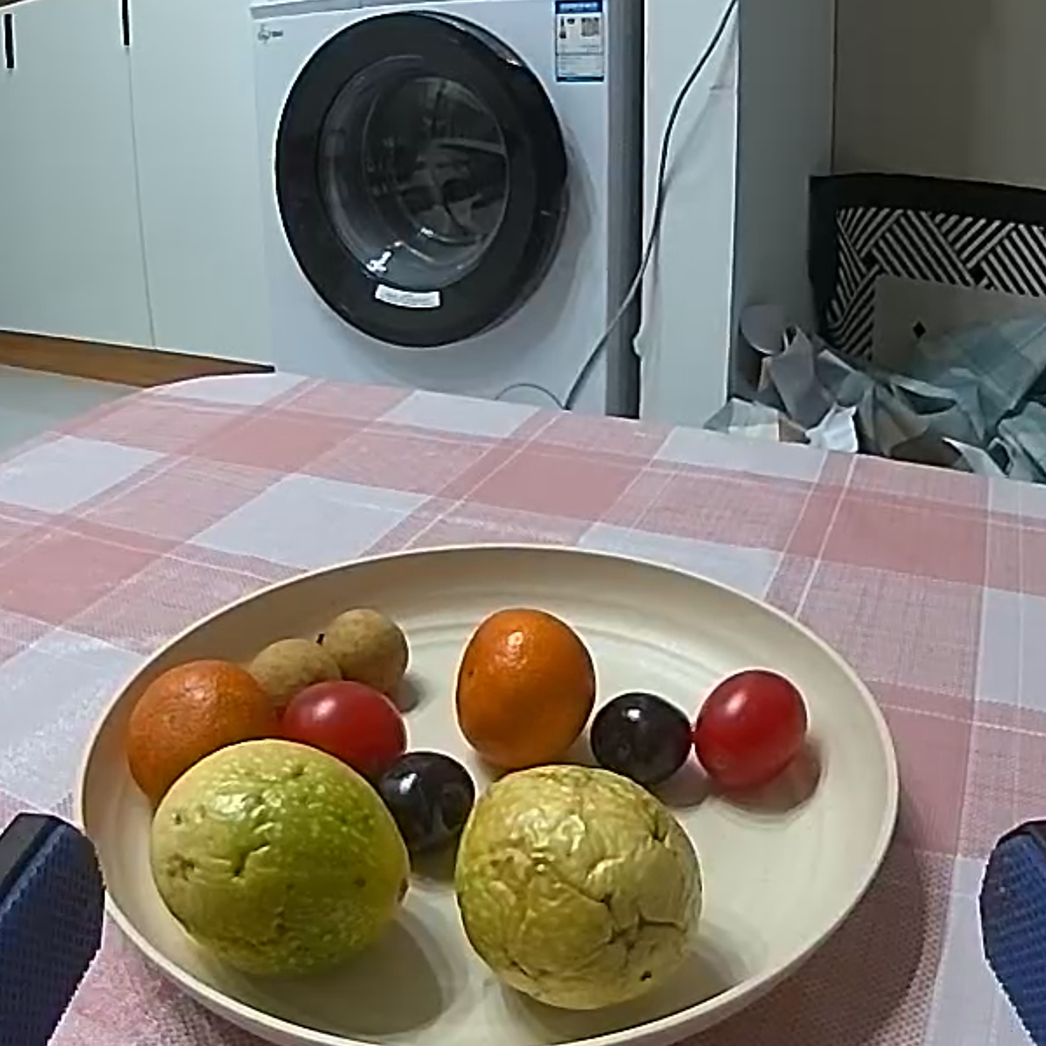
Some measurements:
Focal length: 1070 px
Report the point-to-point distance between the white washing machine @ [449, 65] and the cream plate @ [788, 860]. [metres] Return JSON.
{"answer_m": 1.360}
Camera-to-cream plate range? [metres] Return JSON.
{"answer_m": 0.238}
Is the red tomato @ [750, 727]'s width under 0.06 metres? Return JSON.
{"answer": true}
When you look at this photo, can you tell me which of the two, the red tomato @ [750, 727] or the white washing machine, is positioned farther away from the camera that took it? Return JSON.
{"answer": "white washing machine"}
